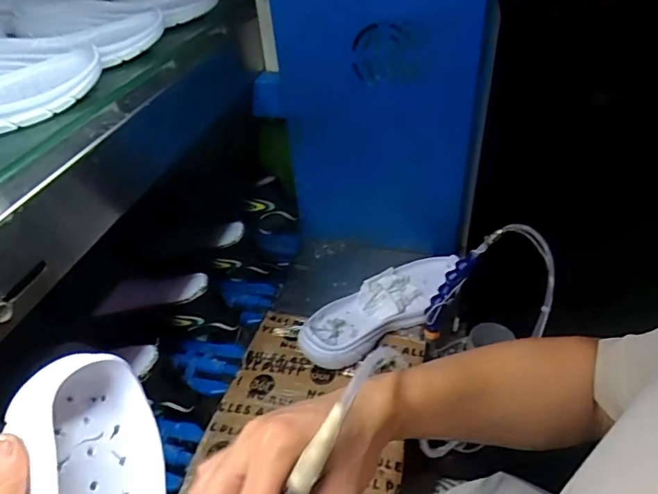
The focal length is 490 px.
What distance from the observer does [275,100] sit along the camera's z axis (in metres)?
0.783

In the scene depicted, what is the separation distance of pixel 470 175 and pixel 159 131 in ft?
1.733

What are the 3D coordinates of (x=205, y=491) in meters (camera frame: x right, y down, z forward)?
(-0.069, 0.137, 0.273)

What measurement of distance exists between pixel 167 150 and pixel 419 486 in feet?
2.180

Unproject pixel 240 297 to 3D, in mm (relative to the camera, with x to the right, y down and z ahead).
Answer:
(-157, 90, 863)

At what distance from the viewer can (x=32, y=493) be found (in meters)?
0.267

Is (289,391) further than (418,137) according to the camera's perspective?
No

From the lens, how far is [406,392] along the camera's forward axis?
343 millimetres

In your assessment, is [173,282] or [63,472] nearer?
[63,472]

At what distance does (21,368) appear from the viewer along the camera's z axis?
739mm

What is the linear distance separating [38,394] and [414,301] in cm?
55.0

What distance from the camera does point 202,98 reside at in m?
0.750

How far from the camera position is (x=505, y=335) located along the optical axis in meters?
0.781

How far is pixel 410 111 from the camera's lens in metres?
0.812

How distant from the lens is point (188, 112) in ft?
2.539

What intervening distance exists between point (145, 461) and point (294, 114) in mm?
591

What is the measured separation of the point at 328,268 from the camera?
85.3cm

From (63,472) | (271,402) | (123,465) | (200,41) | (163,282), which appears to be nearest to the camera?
(63,472)

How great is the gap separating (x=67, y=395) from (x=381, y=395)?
0.208m

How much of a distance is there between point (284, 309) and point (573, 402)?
0.496 metres

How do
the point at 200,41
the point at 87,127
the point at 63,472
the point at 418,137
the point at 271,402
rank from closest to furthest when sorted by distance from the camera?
the point at 63,472 → the point at 87,127 → the point at 271,402 → the point at 200,41 → the point at 418,137

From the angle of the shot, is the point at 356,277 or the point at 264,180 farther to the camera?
the point at 264,180

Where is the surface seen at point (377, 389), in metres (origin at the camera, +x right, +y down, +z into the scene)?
(0.034, 0.098, 0.336)
